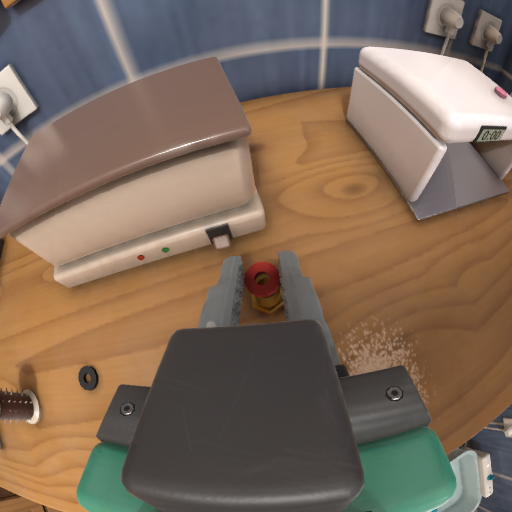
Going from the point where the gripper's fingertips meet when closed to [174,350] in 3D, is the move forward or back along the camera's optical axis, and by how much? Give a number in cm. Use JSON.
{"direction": "back", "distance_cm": 12.4}

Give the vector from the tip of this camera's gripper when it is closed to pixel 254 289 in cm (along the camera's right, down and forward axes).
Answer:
(-0.4, 1.6, -0.4)

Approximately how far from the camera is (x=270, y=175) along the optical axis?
0.265m

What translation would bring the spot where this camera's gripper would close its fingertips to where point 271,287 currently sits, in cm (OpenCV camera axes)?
(0.7, 1.4, -0.5)

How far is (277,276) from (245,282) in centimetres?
2.1

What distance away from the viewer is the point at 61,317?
0.709 ft

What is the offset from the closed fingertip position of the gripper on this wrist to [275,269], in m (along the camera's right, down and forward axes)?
(0.010, 0.003, 0.000)

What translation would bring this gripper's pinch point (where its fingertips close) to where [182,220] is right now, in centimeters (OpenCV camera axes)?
(-6.3, -3.5, 3.7)

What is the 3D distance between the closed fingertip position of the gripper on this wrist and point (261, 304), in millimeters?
39

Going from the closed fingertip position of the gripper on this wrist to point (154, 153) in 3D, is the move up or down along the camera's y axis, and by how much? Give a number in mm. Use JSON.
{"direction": "up", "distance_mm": 64}

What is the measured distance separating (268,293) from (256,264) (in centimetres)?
2.2

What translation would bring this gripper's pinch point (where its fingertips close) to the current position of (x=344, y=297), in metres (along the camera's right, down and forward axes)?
(0.070, 0.028, 0.034)

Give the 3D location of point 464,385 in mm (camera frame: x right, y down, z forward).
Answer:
(183, 114, 153)

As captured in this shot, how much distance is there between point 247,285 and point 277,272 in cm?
2.1

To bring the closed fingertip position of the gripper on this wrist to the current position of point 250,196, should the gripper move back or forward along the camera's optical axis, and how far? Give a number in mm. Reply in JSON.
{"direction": "forward", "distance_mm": 38}

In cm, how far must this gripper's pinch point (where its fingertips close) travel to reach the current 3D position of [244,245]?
6.6

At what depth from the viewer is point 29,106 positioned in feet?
0.691

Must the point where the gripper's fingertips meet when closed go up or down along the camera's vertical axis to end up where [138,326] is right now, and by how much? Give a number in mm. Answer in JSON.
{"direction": "down", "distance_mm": 57}

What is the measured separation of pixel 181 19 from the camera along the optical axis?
0.206 meters

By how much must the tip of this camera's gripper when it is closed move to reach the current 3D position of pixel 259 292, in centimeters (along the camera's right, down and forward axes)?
(-0.1, 1.7, -0.5)
